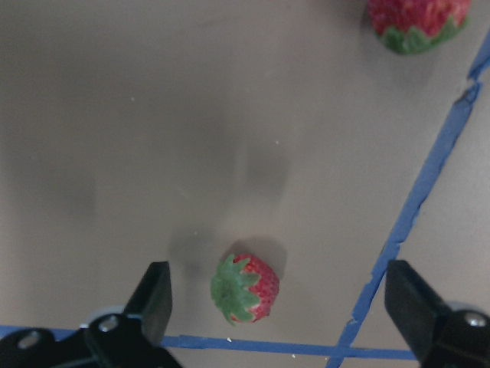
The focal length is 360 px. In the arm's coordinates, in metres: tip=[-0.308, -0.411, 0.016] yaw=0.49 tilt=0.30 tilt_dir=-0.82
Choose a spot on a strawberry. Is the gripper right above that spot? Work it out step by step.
Strawberry: pixel (243, 284)
Where the gripper would land: (270, 240)
Offset right in the image: about -0.014 m
Offset up in the image: about -0.007 m
Image right, in the arm's axes = (cos(yaw), sin(yaw)) = (cos(0.49), sin(0.49)) = (0.882, 0.471)
Image up, in the arm's axes = (-sin(yaw), cos(yaw)) = (-0.471, 0.882)
Move = offset right * image right + offset up * image up = -0.014 * (0.882, 0.471) + (-0.007) * (-0.471, 0.882) = (-0.009, -0.013) m
Target = tip + move = (-0.308, -0.411) + (-0.009, -0.013) = (-0.317, -0.424) m
Distance to move = sqrt((-0.009)^2 + (-0.013)^2) = 0.016 m
Lined up (within 0.02 m)? 0.016 < 0.02, so yes
